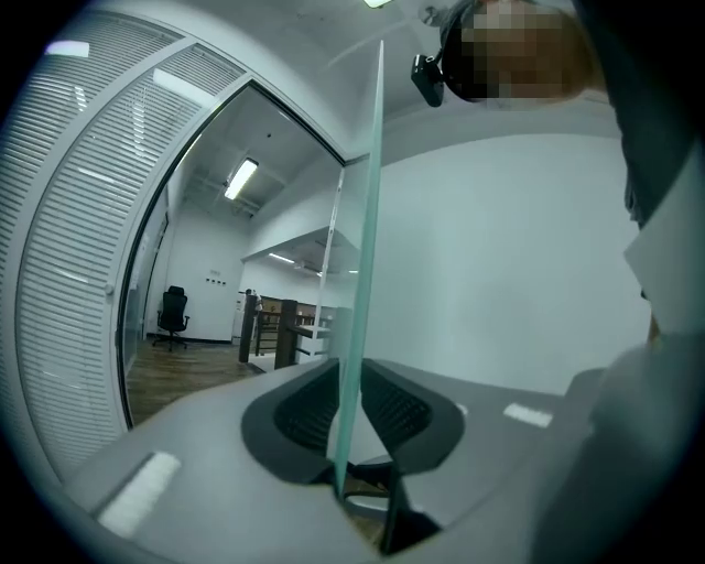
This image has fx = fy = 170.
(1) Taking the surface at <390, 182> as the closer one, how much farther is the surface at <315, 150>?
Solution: ~0.935 meters
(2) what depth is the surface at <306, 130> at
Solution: ~0.791 meters
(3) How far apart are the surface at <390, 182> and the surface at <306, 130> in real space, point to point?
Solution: ~0.689 meters
